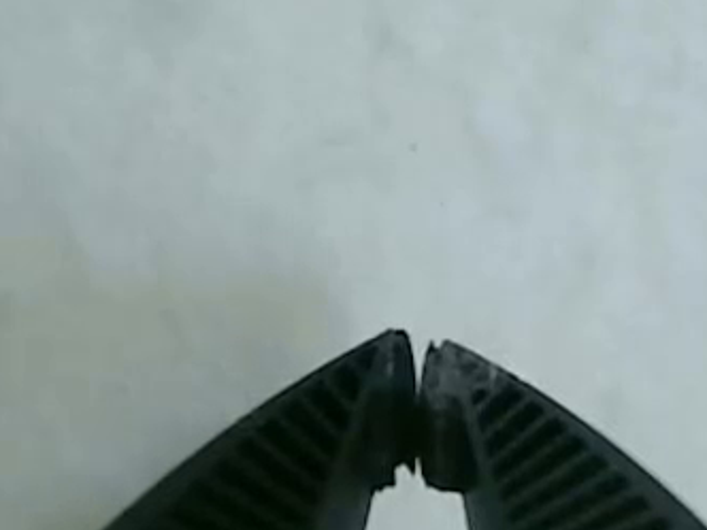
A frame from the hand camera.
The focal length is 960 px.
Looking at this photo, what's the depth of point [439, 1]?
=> It's 6.8 in away.
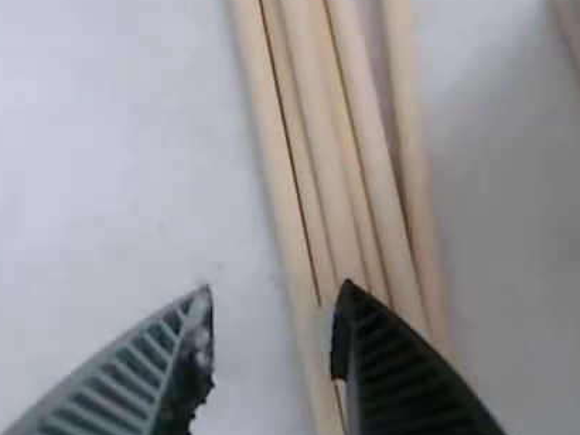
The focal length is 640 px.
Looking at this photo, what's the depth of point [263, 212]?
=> It's 5.6 in away.
